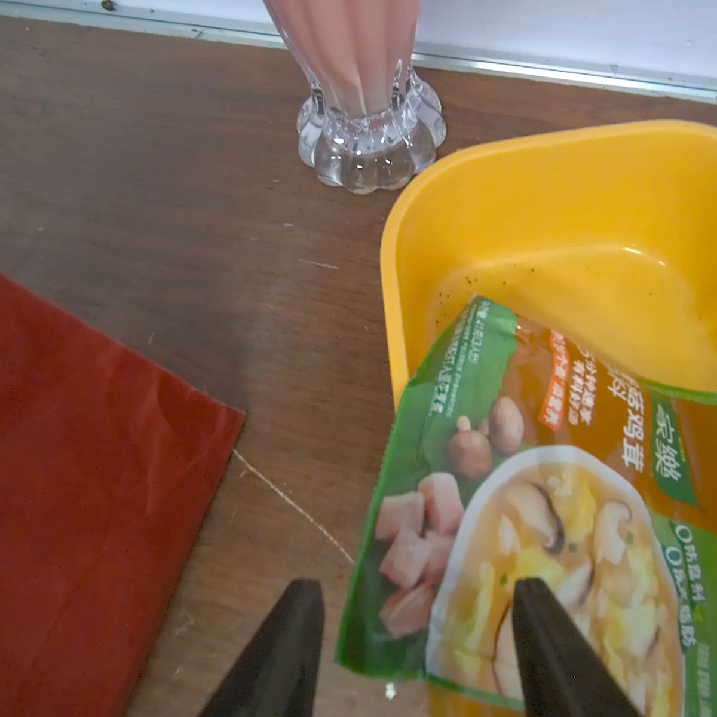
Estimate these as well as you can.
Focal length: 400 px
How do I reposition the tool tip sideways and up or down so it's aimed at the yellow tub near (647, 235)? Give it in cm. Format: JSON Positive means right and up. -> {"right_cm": 12.7, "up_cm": 4.8}
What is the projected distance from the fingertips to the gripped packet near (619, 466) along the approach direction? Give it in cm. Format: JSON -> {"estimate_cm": 4.6}
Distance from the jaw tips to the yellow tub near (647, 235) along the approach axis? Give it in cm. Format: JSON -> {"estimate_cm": 15.5}
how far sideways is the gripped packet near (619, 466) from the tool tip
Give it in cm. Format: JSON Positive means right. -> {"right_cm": 7.3}
